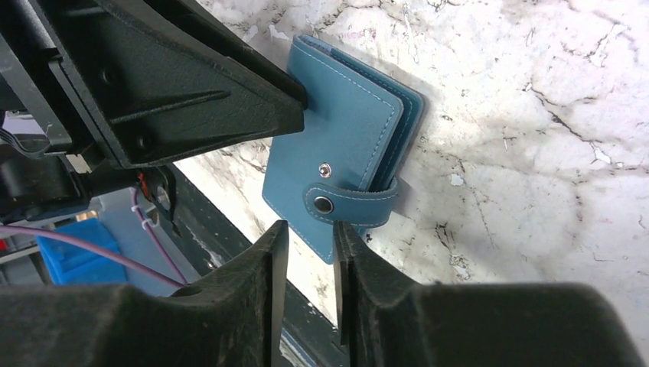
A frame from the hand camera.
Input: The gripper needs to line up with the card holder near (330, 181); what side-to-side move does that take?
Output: 0.9 cm right
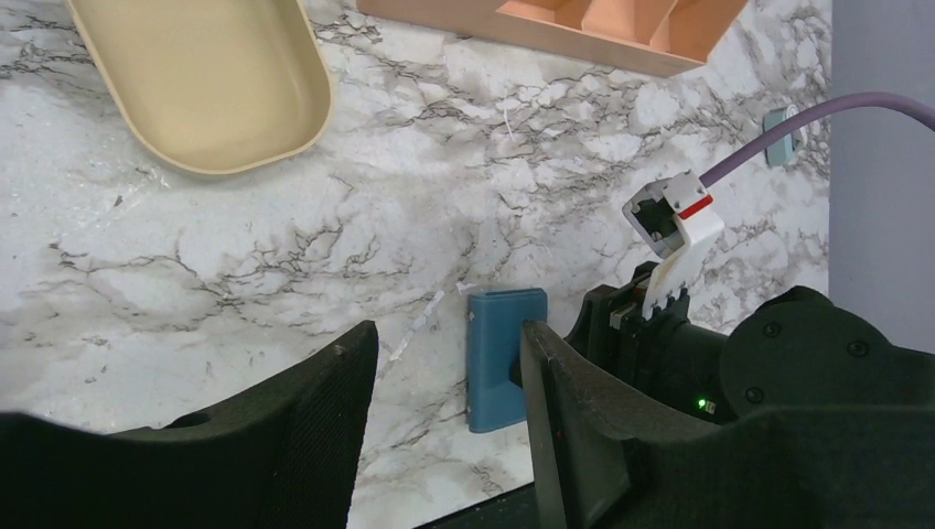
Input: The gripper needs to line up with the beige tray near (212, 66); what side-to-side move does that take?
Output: 13.7 cm left
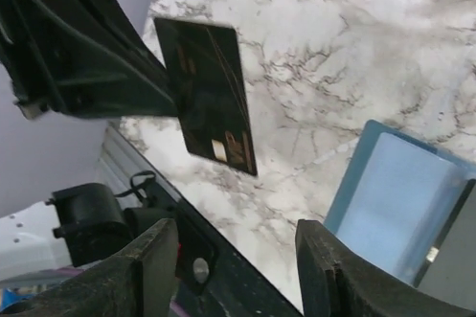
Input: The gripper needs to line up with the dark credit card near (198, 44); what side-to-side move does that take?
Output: 1.9 cm left
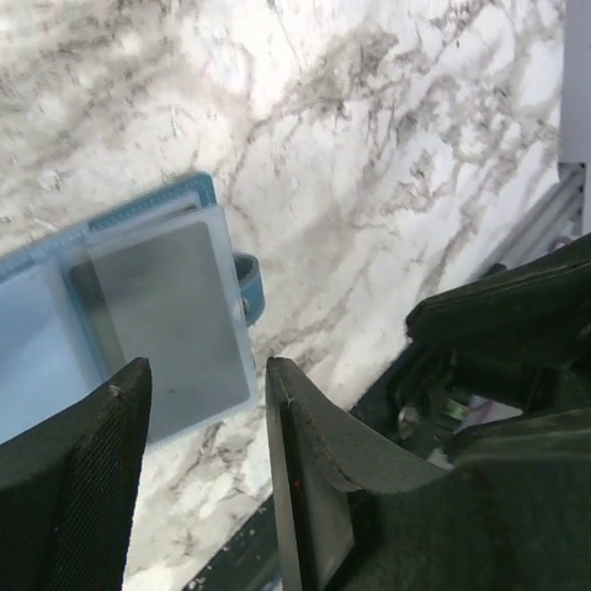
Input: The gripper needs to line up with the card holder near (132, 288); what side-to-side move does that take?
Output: 3.0 cm left
